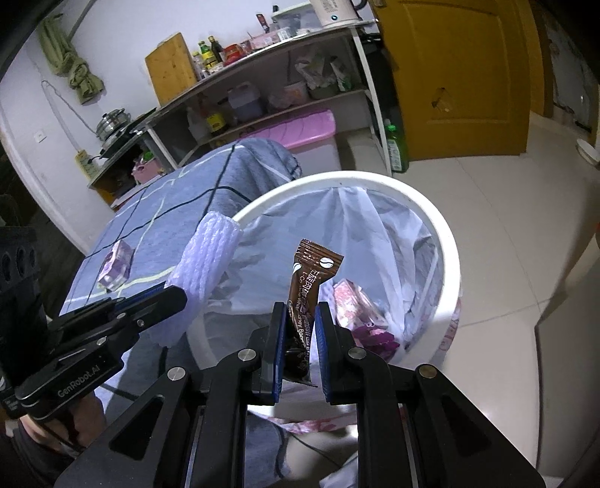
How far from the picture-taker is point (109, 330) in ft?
0.300

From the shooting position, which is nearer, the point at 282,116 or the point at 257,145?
the point at 257,145

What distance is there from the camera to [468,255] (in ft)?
2.064

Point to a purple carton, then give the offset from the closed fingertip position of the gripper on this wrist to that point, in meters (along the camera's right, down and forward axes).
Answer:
(115, 270), offset (-0.278, -0.009, 0.139)

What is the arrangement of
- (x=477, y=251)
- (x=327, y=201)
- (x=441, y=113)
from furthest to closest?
1. (x=441, y=113)
2. (x=477, y=251)
3. (x=327, y=201)

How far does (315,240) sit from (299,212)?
0.041 m

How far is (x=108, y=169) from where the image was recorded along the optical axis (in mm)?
1092

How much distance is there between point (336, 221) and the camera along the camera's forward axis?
0.896 feet

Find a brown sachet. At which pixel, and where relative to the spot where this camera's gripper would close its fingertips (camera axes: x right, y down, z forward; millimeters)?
(306, 293), offset (3, -15, -7)

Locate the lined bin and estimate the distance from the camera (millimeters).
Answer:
[446,262], 135 millimeters

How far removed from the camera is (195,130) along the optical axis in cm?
110.0

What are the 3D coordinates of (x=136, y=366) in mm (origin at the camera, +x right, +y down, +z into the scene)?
(-167, 117, 174)

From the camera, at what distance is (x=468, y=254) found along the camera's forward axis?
0.629 meters

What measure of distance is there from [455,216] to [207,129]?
132.3 centimetres

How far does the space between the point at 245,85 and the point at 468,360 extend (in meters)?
1.442

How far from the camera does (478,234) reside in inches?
25.72

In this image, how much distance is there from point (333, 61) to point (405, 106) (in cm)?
39.8

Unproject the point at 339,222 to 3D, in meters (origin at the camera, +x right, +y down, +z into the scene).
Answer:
(0.049, -0.036, 0.272)

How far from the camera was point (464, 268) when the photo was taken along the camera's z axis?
0.610m

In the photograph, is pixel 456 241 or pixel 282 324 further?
pixel 456 241
